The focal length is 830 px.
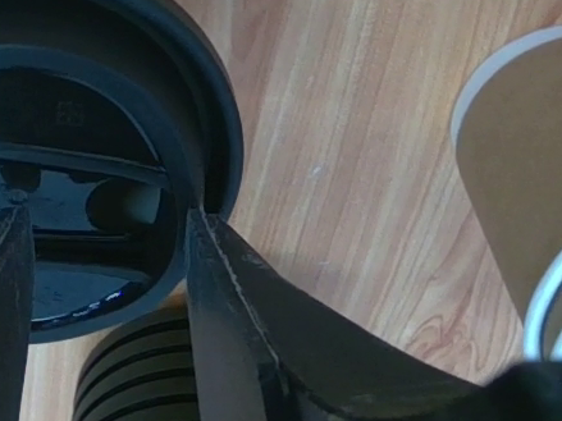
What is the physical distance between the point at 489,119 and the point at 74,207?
14.4 cm

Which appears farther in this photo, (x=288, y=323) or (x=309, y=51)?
(x=309, y=51)

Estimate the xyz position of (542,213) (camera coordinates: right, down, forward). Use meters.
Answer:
(0.060, 0.000, 0.212)

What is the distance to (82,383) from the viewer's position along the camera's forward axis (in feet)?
0.966

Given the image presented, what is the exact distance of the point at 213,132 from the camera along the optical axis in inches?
6.39

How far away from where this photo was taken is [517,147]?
0.234 m

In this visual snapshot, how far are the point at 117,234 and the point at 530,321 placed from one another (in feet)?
0.339

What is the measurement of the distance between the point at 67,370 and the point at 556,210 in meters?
0.196

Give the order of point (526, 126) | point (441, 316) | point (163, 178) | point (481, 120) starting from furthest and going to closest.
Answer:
point (441, 316)
point (481, 120)
point (526, 126)
point (163, 178)

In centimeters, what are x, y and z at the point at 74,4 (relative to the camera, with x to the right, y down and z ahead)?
(-3.6, -3.6, 13.9)

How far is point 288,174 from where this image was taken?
0.929 feet

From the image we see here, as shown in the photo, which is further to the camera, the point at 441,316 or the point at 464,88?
the point at 441,316

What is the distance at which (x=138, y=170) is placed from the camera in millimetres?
144

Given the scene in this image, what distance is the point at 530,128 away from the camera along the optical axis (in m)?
0.232

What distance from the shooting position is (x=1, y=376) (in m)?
0.103

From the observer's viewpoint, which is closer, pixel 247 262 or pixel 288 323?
pixel 288 323

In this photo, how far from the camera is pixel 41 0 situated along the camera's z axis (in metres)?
0.136

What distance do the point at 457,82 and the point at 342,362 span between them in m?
0.203

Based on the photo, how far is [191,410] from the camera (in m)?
0.259

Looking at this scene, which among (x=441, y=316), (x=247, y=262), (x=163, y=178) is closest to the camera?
(x=247, y=262)

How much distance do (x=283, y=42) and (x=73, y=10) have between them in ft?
0.401

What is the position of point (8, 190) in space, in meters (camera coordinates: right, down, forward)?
(-0.048, -0.003, 0.141)

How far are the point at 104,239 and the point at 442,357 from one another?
0.225 meters
